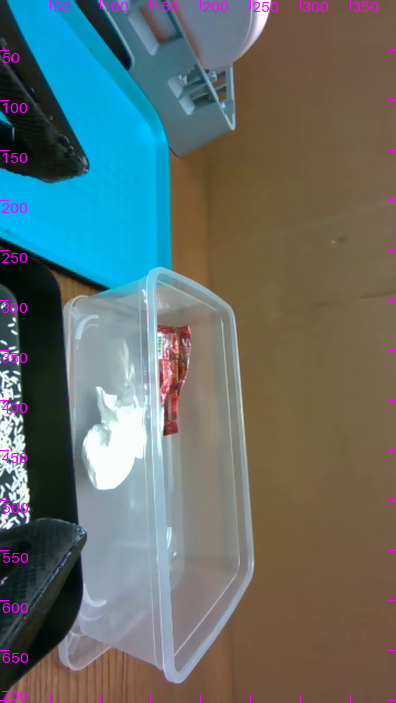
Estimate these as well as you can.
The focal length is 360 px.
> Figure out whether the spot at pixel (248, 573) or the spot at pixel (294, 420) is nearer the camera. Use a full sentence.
Between the spot at pixel (294, 420) and the spot at pixel (248, 573), the one more in the foreground is the spot at pixel (248, 573).
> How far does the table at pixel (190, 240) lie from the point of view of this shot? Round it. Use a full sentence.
Relative to the camera, the table at pixel (190, 240) sits at a depth of 24 in.
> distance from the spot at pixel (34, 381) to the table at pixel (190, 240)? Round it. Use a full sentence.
The actual distance between the spot at pixel (34, 381) and the table at pixel (190, 240) is close to 16 in.
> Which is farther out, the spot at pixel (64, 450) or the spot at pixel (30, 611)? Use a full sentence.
Between the spot at pixel (64, 450) and the spot at pixel (30, 611), the greater distance from the camera belongs to the spot at pixel (64, 450).
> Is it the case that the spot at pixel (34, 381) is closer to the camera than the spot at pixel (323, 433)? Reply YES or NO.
YES
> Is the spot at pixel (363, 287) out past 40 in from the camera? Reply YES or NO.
NO
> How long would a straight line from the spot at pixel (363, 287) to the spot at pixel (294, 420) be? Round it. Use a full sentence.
The spot at pixel (363, 287) and the spot at pixel (294, 420) are 9 in apart.
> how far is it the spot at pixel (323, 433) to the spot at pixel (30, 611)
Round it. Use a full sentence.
Going straight from the spot at pixel (323, 433) to the spot at pixel (30, 611) covers 21 in.
